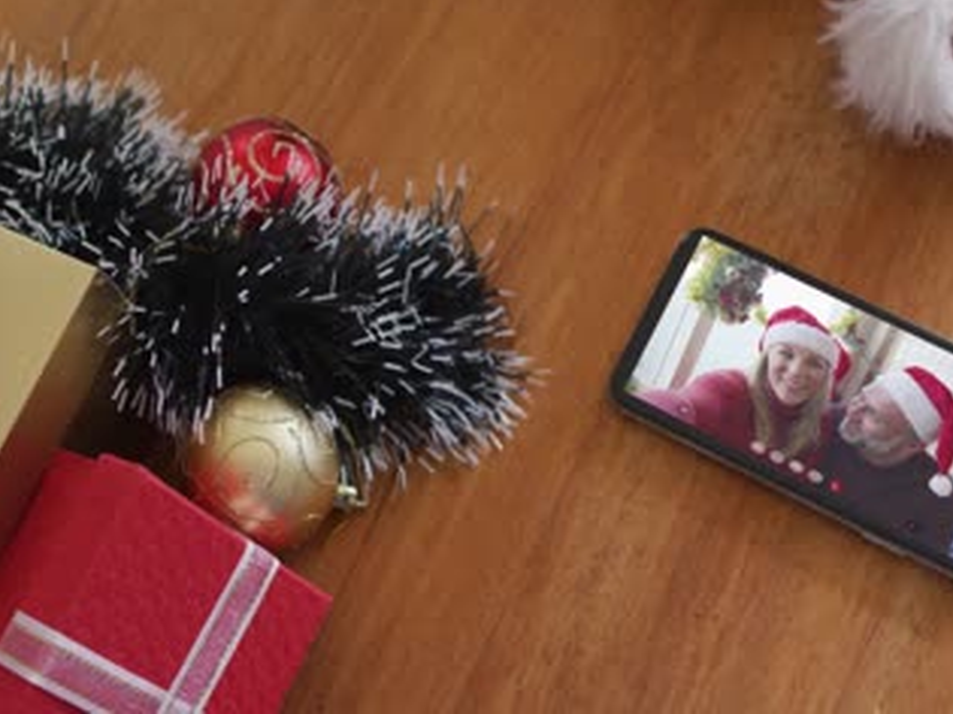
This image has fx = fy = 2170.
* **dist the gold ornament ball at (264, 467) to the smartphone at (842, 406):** 22cm
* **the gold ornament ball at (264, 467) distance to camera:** 79cm
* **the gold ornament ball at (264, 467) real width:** 6cm
